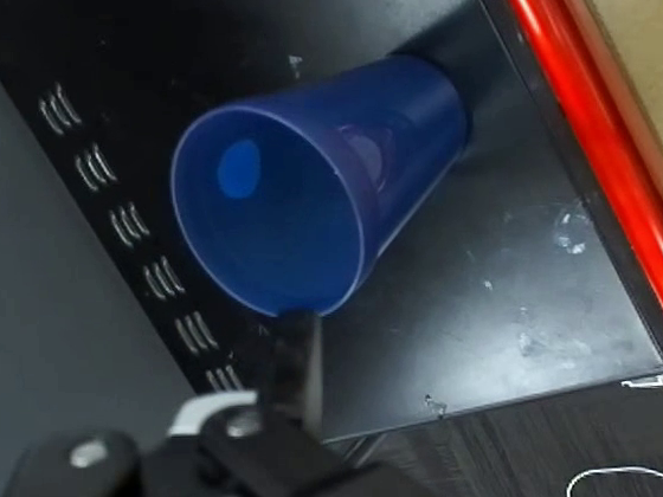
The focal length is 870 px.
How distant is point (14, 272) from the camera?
678mm

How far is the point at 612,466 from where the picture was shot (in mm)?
1878

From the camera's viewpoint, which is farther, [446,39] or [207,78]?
[207,78]

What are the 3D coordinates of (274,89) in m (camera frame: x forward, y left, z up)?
(0.452, 0.029, 0.082)

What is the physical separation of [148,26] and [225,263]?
0.183 m

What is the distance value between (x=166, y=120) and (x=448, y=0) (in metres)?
0.197

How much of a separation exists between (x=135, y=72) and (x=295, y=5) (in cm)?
12.3

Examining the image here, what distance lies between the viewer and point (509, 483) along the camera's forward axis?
207.5 cm

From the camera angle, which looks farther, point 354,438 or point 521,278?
point 354,438

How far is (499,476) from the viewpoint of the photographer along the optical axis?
2086 millimetres

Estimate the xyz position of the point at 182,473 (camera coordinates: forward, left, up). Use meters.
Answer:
(0.115, 0.019, -0.029)

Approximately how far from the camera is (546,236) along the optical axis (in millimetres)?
399

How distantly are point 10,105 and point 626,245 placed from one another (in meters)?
0.506

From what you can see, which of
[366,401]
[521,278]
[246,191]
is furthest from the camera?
[366,401]

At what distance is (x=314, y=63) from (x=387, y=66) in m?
0.064

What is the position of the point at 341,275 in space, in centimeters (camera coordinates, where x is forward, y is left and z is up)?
(34.0, -0.4, -1.0)

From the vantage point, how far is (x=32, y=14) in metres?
0.526

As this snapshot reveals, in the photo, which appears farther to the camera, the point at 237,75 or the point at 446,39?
the point at 237,75

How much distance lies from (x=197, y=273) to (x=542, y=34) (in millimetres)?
278

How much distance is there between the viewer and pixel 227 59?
1.509ft

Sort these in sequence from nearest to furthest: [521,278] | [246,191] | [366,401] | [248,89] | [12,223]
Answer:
[246,191] < [521,278] < [248,89] < [366,401] < [12,223]

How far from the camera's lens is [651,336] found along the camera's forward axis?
390mm

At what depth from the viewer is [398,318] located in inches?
18.69
